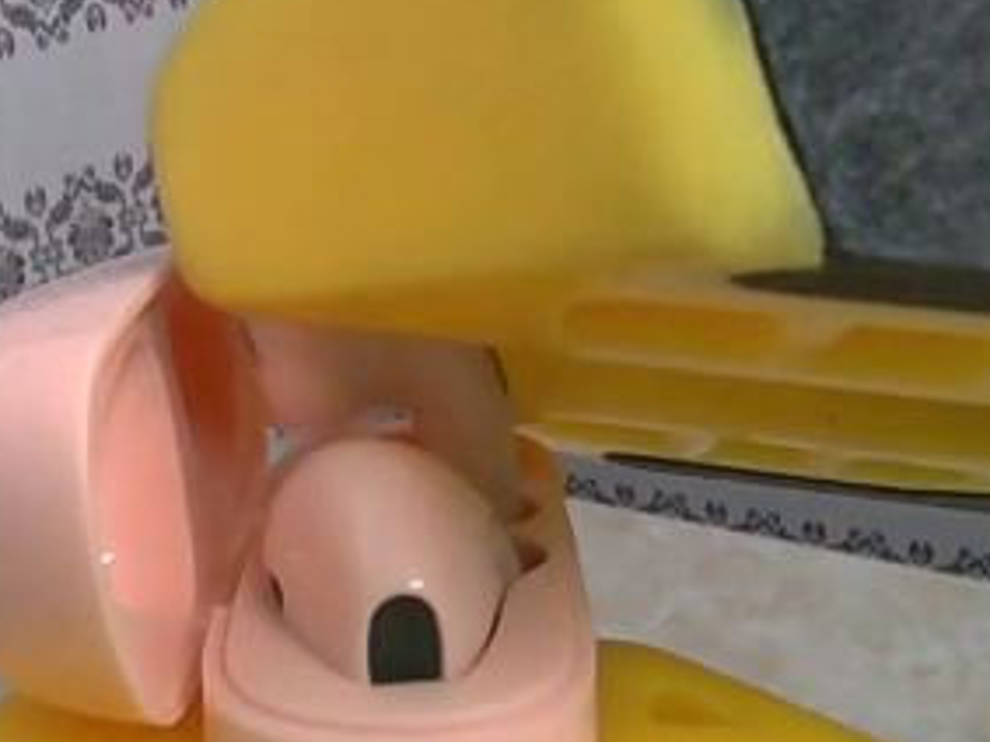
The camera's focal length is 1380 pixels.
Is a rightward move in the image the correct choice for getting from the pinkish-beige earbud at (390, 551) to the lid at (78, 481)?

no

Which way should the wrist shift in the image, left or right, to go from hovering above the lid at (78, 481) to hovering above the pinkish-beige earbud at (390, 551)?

right

